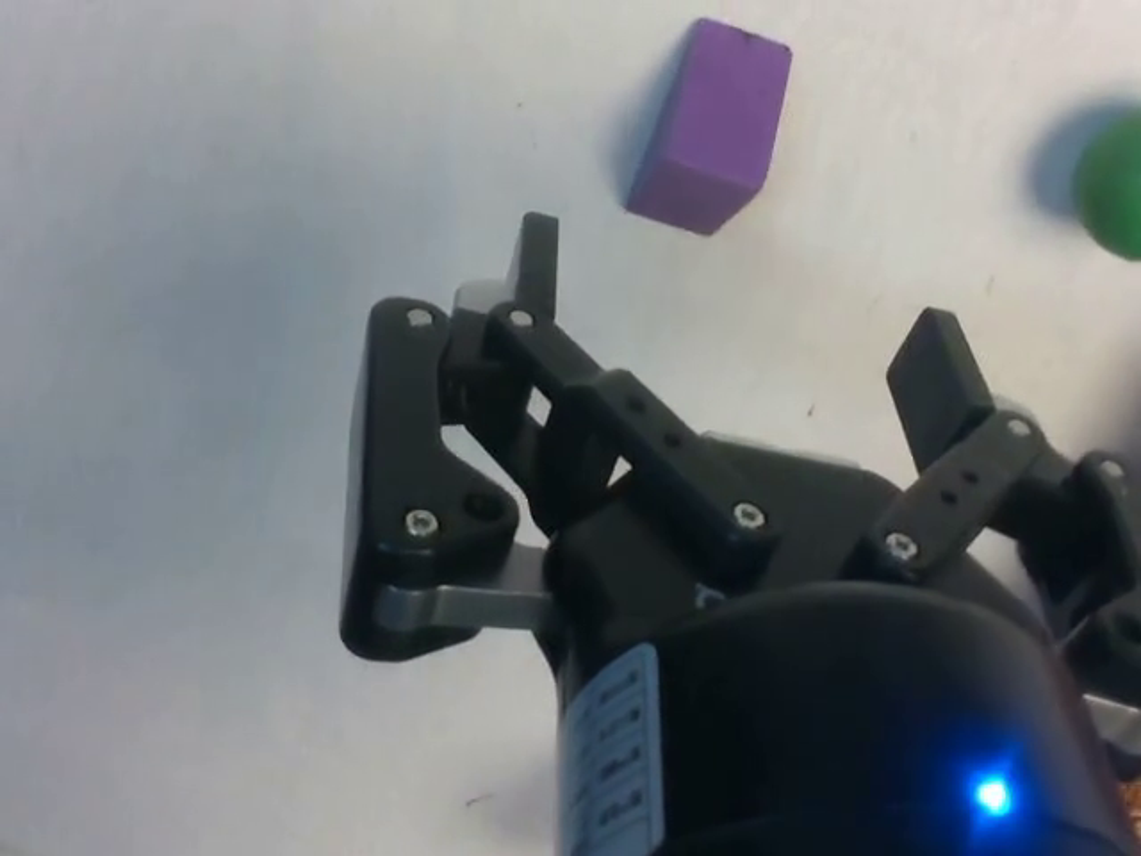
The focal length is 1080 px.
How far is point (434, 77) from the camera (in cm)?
30.7
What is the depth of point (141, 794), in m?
0.495
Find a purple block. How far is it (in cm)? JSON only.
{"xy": [715, 138], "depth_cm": 29.0}
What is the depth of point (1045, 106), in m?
0.314
